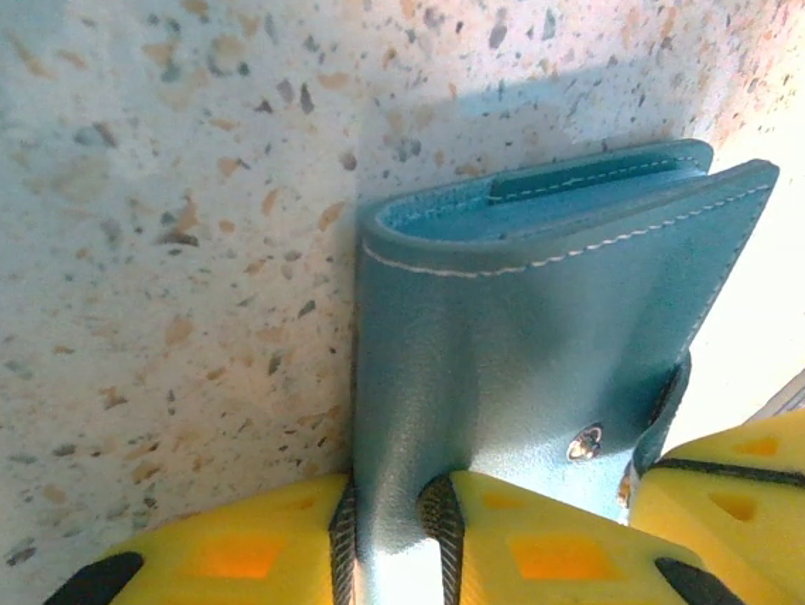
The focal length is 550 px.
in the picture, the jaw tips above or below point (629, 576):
above
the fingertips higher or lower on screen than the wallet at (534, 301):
lower
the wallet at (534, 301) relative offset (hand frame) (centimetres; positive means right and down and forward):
[+1.7, -4.0, -0.6]
